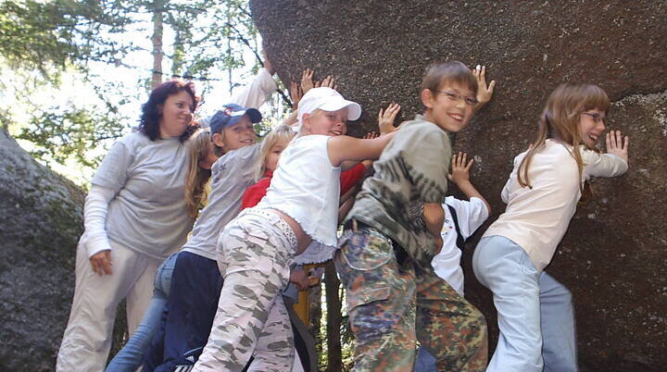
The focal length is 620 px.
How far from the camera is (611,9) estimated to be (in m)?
3.28

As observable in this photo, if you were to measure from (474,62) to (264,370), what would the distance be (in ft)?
6.97

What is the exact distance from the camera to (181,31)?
9898 mm

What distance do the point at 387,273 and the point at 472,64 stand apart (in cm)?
171

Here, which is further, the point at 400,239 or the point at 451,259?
the point at 451,259

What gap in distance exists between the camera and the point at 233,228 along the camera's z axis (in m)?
2.85

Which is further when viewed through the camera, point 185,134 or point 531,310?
point 185,134

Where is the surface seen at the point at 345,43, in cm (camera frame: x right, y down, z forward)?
(8, -96, 420)

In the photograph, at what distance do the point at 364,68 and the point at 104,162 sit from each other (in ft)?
5.99

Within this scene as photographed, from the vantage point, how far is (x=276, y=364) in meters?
3.17

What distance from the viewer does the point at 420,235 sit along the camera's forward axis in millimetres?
2725

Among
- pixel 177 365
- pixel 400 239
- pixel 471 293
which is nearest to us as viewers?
pixel 400 239

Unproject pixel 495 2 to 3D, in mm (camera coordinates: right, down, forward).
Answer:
(948, -1078, 3643)

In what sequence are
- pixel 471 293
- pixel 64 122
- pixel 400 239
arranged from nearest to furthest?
pixel 400 239
pixel 471 293
pixel 64 122

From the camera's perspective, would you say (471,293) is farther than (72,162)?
No

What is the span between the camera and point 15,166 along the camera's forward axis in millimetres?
4953

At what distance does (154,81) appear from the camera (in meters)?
11.8

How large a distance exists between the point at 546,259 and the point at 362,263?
101 cm

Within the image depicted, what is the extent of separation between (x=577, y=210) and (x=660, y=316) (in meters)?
0.71

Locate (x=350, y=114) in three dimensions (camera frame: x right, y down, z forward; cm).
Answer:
(10, -41, 356)

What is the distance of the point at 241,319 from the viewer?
2.70 m

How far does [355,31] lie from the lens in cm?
416

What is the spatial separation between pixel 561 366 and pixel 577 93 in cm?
138
